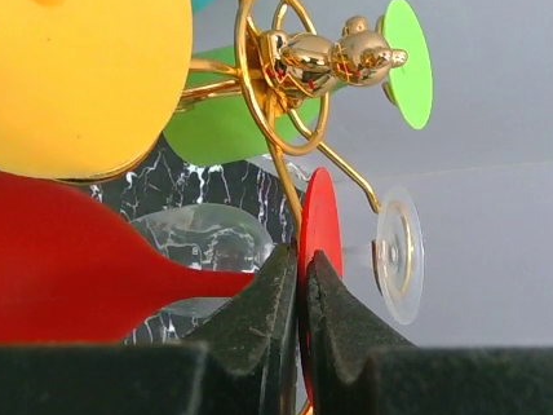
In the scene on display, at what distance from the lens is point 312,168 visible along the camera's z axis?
0.80m

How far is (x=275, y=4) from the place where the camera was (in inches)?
16.60

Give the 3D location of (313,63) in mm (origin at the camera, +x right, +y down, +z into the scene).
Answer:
(14, -53, 185)

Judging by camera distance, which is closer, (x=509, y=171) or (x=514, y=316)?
(x=514, y=316)

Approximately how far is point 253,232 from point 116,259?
0.13 m

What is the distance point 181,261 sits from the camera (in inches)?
11.41

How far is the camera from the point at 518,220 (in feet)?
2.21

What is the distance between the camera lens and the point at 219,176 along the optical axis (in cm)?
61.8

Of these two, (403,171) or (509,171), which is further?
(403,171)

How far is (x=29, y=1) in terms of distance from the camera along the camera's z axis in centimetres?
9.3

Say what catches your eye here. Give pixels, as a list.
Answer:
- yellow glass (32, 25)
- red wine glass (20, 257)

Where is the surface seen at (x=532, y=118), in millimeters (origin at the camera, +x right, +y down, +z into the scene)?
(302, -105, 574)

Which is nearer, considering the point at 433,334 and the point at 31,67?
the point at 31,67

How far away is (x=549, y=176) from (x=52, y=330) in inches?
26.72

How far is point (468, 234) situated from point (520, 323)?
0.14m

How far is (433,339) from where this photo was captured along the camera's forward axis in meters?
0.68

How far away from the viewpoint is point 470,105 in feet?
1.86

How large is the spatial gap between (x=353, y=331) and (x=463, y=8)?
0.41 metres
